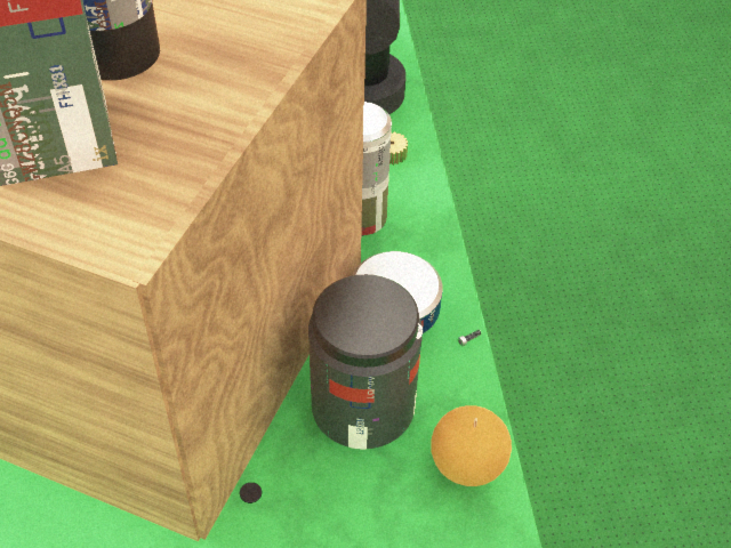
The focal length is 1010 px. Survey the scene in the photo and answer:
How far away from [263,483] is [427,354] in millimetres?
192

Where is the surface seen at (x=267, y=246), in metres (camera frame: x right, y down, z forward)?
(-0.070, -0.020, 0.718)

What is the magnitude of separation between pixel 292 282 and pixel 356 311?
0.06 meters

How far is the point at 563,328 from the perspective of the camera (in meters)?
1.78

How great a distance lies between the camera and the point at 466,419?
2.625ft

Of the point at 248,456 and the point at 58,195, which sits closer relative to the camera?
the point at 58,195

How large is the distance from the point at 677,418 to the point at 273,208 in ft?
3.79

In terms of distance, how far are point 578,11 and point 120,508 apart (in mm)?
1911

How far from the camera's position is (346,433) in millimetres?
827

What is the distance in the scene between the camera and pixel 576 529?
5.032ft

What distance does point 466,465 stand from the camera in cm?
78.8

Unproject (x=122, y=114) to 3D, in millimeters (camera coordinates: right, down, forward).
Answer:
(-155, -102, 645)

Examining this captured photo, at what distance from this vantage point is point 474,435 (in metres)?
0.79

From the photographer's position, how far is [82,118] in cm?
58.0

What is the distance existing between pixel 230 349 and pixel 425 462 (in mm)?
221

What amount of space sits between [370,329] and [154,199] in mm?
228

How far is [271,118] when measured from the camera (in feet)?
2.13

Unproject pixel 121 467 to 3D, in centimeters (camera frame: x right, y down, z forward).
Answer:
(-18.0, 14.3, 74.5)

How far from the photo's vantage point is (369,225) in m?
0.99
